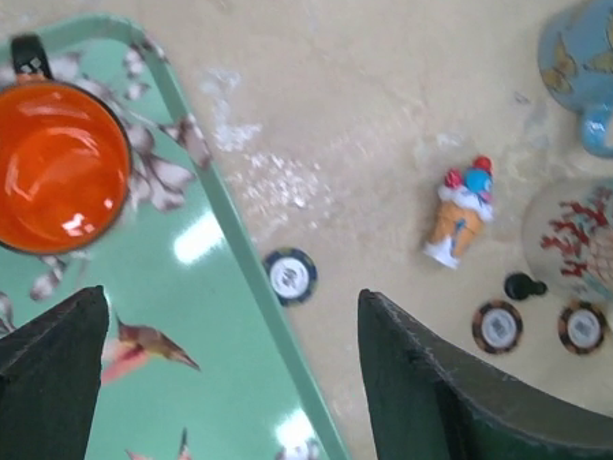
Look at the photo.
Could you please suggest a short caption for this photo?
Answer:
Tabletop with tray, mugs and chips
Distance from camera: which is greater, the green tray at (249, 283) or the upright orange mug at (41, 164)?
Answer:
The green tray
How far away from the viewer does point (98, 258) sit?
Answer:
36.8 centimeters
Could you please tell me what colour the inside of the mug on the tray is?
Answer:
The inside of the mug is orange.
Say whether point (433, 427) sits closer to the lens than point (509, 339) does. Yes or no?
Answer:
Yes
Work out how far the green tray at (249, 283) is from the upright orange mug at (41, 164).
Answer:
15.1 centimeters
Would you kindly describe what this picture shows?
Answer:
Two dark gripper fingers are above a pale surface with a green floral tray holding an orange mug, a small ice-cream-shaped figure, round chip-like discs and other patterned crockery.
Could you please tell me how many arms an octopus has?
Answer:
Eight arms
